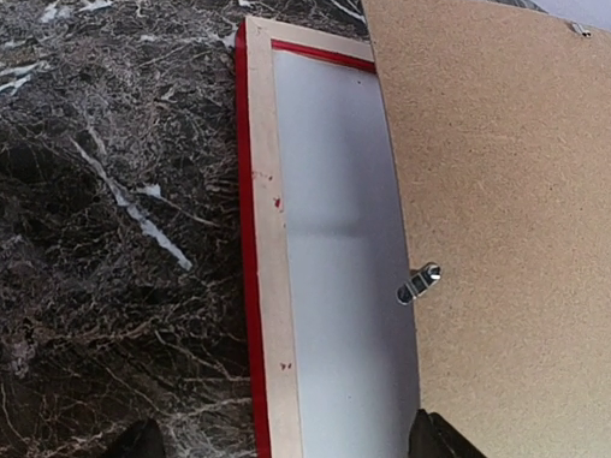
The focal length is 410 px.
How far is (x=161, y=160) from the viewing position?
7.61 inches

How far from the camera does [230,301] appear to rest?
192mm

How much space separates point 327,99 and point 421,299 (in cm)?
13.8

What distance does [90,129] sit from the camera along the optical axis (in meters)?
0.180

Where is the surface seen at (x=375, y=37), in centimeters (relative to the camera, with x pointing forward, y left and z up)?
(18.3, -3.5, 9.2)

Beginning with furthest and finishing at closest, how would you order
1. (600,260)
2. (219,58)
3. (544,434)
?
(219,58)
(600,260)
(544,434)

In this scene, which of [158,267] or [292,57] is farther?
[292,57]

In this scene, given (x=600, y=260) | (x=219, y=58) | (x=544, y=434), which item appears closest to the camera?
(x=544, y=434)

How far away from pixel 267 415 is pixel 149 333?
63mm

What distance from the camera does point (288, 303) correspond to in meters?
0.184

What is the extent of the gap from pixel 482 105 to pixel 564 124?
0.175ft

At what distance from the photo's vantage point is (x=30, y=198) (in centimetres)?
16.0

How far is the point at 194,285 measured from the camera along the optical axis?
0.186 metres

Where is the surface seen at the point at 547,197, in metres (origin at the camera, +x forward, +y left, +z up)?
(0.176, -0.117, 0.014)

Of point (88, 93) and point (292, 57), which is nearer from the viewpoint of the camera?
point (88, 93)

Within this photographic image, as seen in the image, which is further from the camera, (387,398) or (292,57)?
(292,57)

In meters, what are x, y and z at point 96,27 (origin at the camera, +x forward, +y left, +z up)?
(0.193, 0.117, 0.115)

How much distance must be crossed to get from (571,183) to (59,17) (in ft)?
0.957

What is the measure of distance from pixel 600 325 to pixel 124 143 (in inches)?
10.00

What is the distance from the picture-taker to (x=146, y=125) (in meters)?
0.194

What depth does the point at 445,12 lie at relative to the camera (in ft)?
0.634

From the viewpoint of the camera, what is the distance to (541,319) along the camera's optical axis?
0.536 ft

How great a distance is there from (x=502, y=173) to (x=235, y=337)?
146 millimetres
